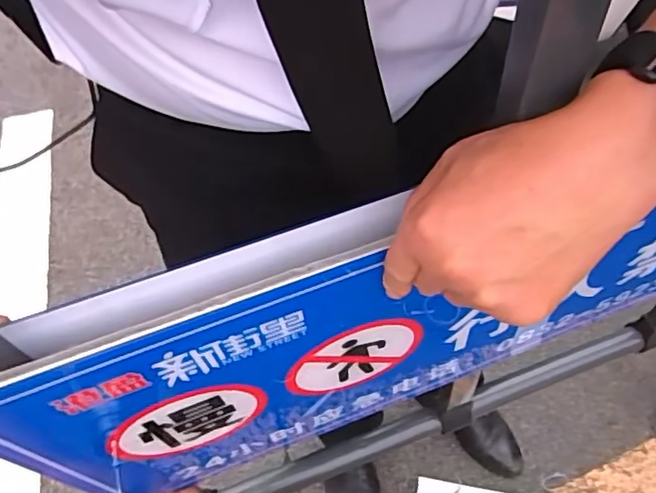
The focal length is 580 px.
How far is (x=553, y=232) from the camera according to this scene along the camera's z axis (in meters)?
0.260

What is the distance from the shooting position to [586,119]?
254 mm

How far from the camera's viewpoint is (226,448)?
0.524m

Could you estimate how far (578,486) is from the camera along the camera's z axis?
43.36 inches

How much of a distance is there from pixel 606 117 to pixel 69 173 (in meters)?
1.801

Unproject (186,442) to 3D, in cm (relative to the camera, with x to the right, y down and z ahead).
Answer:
(-10.9, 15.3, 46.6)

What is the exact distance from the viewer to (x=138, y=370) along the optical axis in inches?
13.71

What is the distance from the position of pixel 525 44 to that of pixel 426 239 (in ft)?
0.342

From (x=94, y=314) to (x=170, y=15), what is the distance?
0.167 meters

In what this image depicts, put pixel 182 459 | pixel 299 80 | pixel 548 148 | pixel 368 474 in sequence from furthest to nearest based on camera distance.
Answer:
pixel 368 474, pixel 182 459, pixel 299 80, pixel 548 148

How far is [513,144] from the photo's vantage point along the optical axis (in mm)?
271

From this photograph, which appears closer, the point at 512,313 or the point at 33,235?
the point at 512,313

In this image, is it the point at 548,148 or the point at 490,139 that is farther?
the point at 490,139

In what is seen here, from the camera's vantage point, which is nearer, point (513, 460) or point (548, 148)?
point (548, 148)

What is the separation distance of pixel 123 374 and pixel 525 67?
279 mm

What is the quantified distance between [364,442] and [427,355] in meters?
0.304

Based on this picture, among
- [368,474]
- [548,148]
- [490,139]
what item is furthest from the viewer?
[368,474]

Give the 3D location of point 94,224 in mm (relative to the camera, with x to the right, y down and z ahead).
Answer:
(-650, -64, 1691)

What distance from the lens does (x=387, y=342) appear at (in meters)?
0.449

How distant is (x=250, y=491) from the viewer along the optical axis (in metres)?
0.760

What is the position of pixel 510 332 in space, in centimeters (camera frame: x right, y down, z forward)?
(17.3, 8.1, 53.4)

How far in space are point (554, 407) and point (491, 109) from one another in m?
0.838

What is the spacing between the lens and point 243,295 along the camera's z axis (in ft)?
1.079
